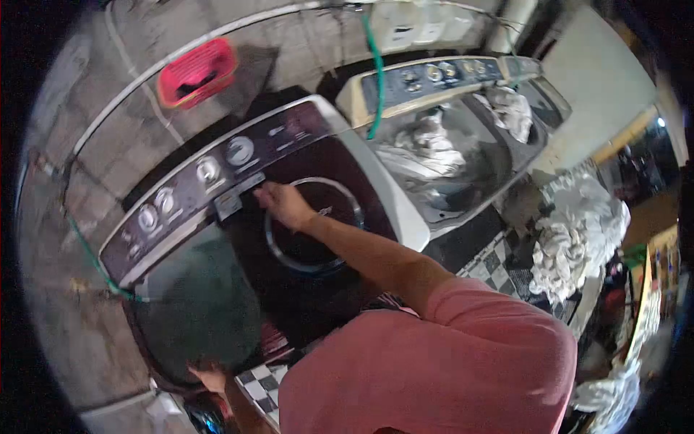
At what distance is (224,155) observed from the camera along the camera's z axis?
44.8 centimetres

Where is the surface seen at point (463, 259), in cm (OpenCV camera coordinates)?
(80.4, 31.2, 151.3)

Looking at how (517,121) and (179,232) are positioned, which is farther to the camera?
(517,121)

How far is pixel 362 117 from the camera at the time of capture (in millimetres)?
598

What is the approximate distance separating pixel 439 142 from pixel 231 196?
2.136 ft

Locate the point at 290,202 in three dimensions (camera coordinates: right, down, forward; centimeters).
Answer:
(-12.3, -2.7, 40.0)

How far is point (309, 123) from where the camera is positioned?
0.52 meters

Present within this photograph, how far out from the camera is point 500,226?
1525 millimetres

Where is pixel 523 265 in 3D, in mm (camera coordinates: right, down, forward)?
(1380, 392, 1426)

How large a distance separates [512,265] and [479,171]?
1.18 metres

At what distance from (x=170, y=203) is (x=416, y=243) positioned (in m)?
0.59

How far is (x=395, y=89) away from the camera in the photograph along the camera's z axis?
58.9 cm

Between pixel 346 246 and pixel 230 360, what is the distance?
0.45 meters

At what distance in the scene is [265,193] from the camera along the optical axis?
0.39 meters

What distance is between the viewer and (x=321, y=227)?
40.0 centimetres

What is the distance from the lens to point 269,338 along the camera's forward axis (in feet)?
1.41

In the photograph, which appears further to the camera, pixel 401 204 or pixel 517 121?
pixel 517 121

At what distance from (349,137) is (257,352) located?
591 millimetres

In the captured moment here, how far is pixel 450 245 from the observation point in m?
1.51

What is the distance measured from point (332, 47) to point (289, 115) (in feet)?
1.46
